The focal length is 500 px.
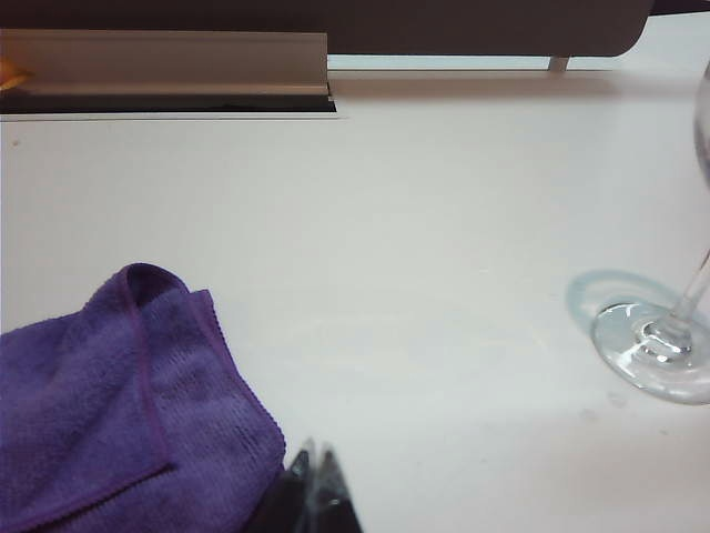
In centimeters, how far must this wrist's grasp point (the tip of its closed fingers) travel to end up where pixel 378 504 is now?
12.6

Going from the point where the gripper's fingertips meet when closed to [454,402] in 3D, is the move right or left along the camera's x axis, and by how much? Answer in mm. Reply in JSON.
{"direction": "right", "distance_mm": 53}

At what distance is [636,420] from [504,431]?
66mm

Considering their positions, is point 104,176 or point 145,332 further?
point 104,176

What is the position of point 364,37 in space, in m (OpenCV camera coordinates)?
(0.000, -0.269, 0.591)

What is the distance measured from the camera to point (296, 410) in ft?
0.78

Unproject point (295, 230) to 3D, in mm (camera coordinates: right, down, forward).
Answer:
(-48, -26, 354)

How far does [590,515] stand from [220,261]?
0.24m

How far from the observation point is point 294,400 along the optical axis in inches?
9.55

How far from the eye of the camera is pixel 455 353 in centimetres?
27.1

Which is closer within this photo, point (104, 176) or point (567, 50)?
point (104, 176)

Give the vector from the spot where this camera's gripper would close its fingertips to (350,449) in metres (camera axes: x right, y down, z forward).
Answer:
(0.003, 0.043, 0.129)

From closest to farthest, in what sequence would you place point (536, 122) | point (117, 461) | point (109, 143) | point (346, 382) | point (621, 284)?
point (117, 461) → point (346, 382) → point (621, 284) → point (109, 143) → point (536, 122)

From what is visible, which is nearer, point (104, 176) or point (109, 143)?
point (104, 176)

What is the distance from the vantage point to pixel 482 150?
470 mm

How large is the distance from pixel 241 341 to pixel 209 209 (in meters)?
0.14

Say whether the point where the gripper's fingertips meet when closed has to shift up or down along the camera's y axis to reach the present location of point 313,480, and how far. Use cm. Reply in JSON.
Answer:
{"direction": "down", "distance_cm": 5.1}

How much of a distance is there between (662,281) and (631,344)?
79 mm

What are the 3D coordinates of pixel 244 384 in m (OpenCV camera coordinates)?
(-0.055, 0.054, 0.233)

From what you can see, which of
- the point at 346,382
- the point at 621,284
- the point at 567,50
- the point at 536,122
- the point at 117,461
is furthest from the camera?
the point at 567,50

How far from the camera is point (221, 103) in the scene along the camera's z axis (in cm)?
52.7

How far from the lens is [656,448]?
23.2 centimetres

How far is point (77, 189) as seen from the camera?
382 millimetres

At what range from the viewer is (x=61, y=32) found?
20.28 inches

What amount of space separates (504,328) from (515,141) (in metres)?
0.26

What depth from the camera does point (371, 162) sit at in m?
0.44

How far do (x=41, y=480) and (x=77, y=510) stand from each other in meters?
0.02
